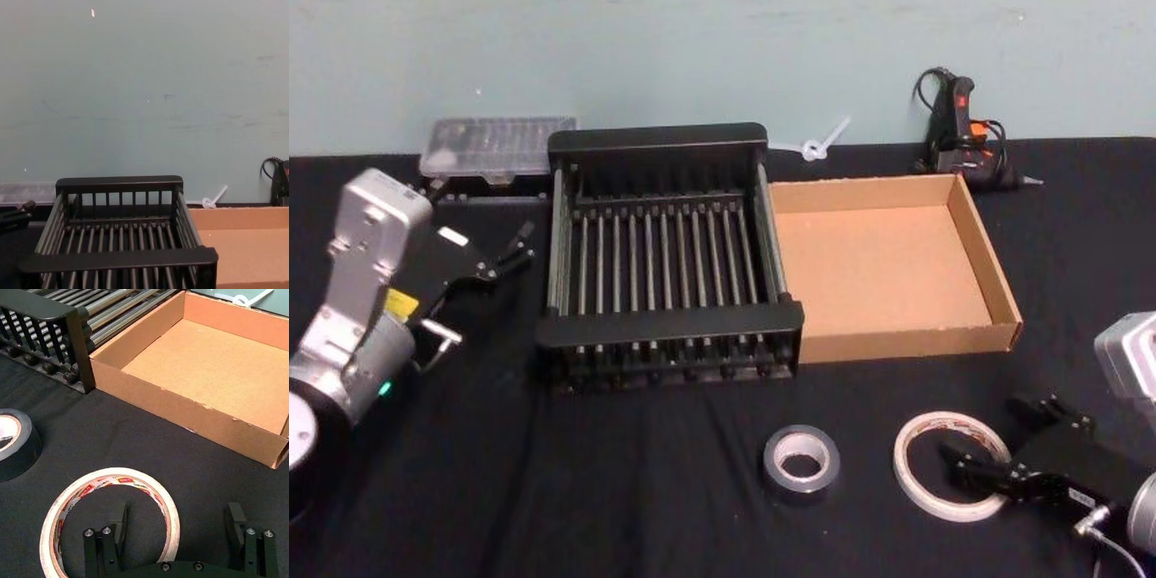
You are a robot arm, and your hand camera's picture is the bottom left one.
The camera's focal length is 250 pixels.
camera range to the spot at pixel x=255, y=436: 0.190 m
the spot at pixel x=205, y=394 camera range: 0.266 m
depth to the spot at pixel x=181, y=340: 0.337 m
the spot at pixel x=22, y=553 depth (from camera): 0.171 m
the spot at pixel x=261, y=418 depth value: 0.238 m
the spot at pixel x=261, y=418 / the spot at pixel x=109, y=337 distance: 0.179 m
